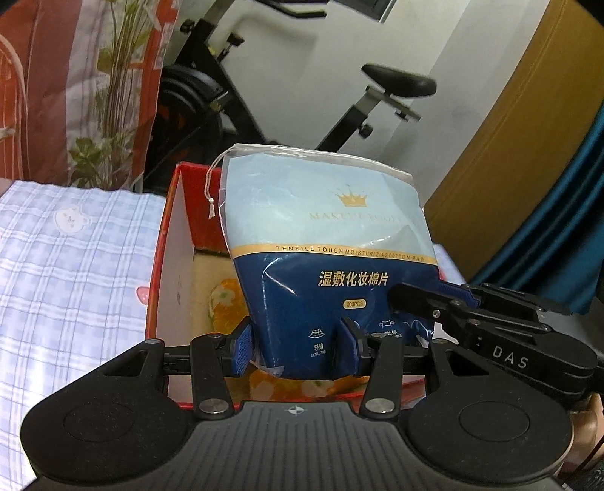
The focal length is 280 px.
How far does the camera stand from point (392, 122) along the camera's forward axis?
1.085 m

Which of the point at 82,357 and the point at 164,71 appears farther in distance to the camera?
the point at 164,71

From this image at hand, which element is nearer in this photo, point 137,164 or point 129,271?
point 129,271

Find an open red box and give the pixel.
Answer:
[171, 242]

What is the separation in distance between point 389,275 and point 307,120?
3.642 feet

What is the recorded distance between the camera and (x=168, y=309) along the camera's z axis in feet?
0.590

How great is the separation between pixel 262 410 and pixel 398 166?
3.672 feet

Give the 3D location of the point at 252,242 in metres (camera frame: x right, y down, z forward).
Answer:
(-0.021, -0.006, 0.138)

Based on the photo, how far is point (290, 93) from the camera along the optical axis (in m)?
1.025

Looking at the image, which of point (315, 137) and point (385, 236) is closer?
point (385, 236)

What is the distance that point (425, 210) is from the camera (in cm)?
73.7

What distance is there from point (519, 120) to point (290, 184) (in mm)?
689

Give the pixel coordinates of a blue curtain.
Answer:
(566, 212)

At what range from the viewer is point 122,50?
0.416m

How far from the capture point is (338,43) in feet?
2.880

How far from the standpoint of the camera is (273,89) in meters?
1.014

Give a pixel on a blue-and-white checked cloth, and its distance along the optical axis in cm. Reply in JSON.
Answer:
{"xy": [71, 264], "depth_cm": 25.8}

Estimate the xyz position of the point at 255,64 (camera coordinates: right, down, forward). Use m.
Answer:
(-0.165, -0.767, 0.944)

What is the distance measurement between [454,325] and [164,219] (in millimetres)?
211

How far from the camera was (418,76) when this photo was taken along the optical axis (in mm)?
667
